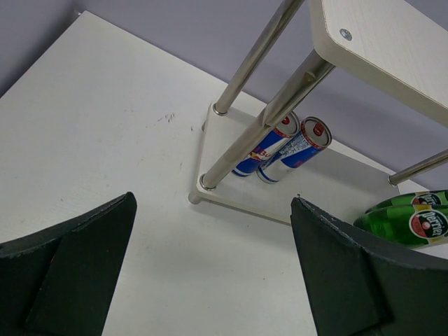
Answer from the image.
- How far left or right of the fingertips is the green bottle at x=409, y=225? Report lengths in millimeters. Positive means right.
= 311
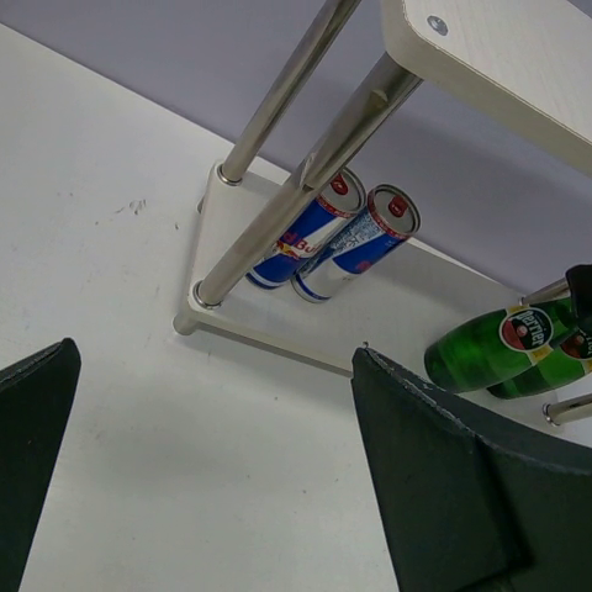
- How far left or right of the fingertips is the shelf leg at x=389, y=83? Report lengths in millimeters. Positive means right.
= 83
